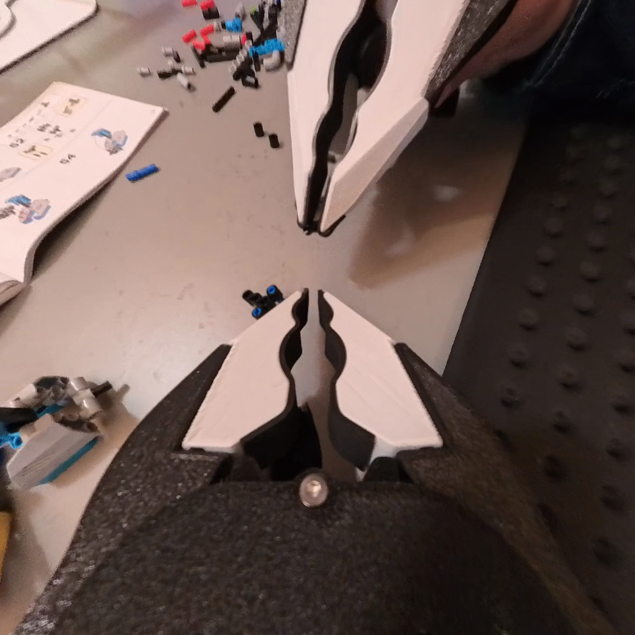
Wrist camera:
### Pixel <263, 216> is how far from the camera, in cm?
Maybe 19.8 centimeters.

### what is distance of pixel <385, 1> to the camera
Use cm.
11.4 centimeters or so.

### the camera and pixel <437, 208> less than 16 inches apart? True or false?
true

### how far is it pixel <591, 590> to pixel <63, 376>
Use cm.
roughly 26.4 centimeters

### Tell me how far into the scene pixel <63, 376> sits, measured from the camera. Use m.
I'd say 0.149 meters.

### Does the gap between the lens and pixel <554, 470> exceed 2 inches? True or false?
true

